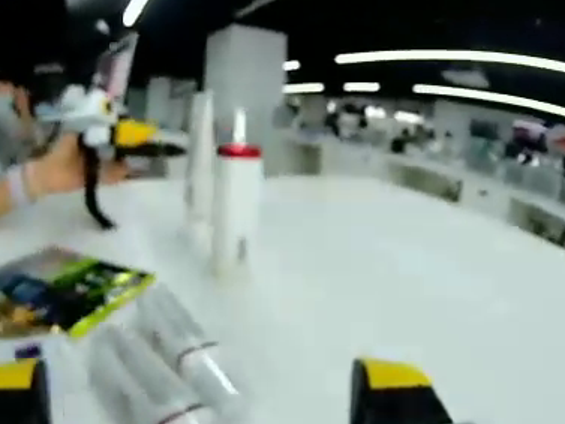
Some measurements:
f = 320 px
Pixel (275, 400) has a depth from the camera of 169 millimeters.
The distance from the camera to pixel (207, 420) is 121 millimeters.
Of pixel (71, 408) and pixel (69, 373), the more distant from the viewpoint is pixel (69, 373).
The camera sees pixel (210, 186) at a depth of 379 millimeters.
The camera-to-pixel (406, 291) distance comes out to 332 millimeters.
